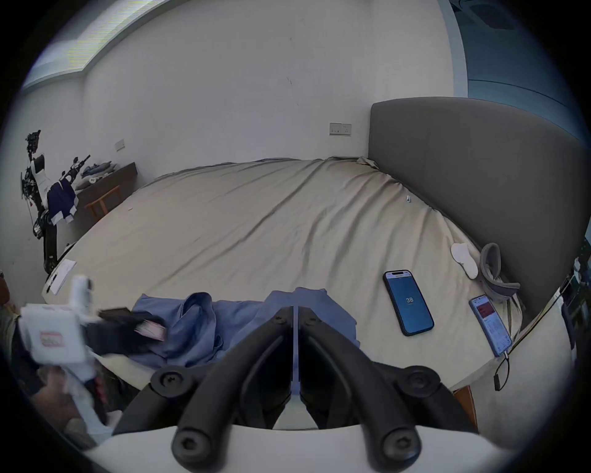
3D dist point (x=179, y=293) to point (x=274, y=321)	13.4 in
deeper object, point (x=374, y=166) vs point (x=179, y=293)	Point (x=374, y=166)
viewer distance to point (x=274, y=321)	3.6 in
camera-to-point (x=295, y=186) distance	30.9 in
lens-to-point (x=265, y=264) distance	15.4 in
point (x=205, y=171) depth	47.1 in
